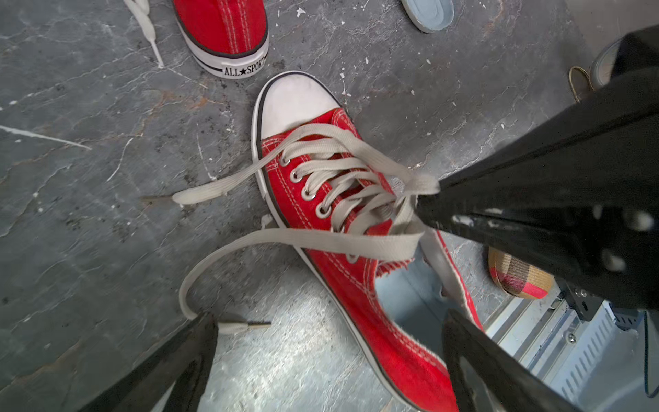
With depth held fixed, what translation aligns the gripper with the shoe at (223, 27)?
left: 7.1 centimetres / up: 11.3 centimetres
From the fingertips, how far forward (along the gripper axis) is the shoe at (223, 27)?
about 12.4 centimetres
